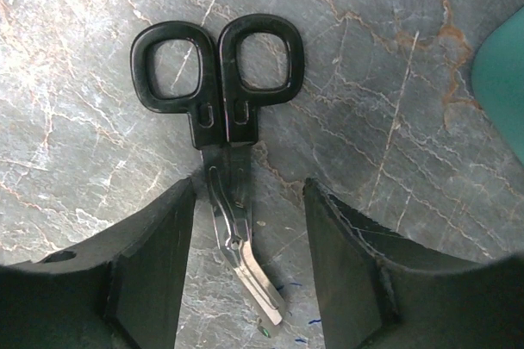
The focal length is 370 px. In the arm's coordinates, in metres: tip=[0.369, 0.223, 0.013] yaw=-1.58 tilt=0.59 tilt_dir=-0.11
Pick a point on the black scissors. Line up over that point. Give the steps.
Black scissors: pixel (222, 103)
Where the gripper would land: (247, 182)
Gap right in the picture ≈ -0.009 m
Gap up in the picture ≈ 0.033 m
Picture right, in the arm's axes = (cos(yaw), sin(yaw)) = (cos(-1.58), sin(-1.58)) = (-0.009, -1.000)
Picture up, in the arm's axes = (-sin(yaw), cos(yaw)) = (1.000, -0.009)
Move = gap right · picture right + gap up · picture up = -0.009 · (-0.009, -1.000) + 0.033 · (1.000, -0.009) = (0.033, 0.009) m
New position = tip + move = (0.369, 0.223) + (0.033, 0.009) = (0.402, 0.232) m
Distance to move = √(0.033² + 0.009²) = 0.034 m
Lined up before the move (within 0.02 m)? 0.034 ≥ 0.02, so no
